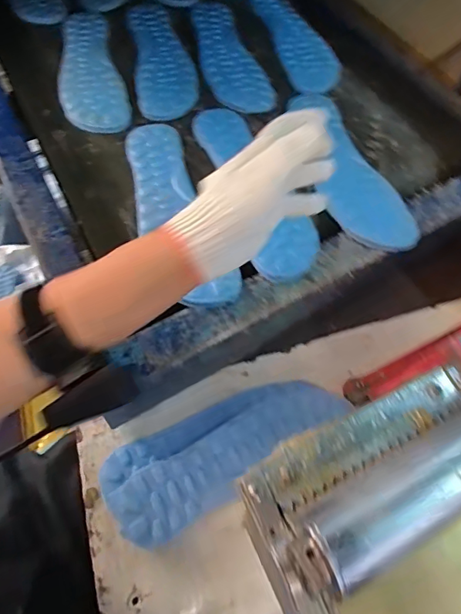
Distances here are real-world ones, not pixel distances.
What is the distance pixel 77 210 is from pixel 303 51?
412 millimetres

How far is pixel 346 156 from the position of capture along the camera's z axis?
54.1 cm

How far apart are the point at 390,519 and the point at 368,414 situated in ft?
0.27

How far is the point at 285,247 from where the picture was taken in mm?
477

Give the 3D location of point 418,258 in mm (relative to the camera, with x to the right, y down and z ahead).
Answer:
(244, -65, 601)

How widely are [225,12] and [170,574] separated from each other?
2.364ft

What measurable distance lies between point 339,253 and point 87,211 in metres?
0.27

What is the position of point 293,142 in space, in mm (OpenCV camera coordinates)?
(42, -111, 295)

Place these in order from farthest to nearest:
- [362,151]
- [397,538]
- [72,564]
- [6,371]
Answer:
1. [362,151]
2. [72,564]
3. [6,371]
4. [397,538]

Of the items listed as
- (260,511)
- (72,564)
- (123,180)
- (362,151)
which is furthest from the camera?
(362,151)

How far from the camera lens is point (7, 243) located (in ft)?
3.36

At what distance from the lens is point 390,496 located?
0.26 m

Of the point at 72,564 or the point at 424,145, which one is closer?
the point at 72,564

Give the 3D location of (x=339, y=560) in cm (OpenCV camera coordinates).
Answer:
(5.1, 11.8, 24.2)

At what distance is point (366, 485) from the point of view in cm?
25.7

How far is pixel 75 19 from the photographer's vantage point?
619 millimetres

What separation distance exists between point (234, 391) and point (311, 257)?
0.17m

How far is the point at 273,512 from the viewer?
0.29m

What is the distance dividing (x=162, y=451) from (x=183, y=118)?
15.29 inches

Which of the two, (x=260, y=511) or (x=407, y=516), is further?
(x=260, y=511)

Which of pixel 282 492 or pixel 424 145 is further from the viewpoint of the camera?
pixel 424 145

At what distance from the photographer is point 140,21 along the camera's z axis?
62.9 centimetres

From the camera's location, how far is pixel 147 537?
0.46 metres
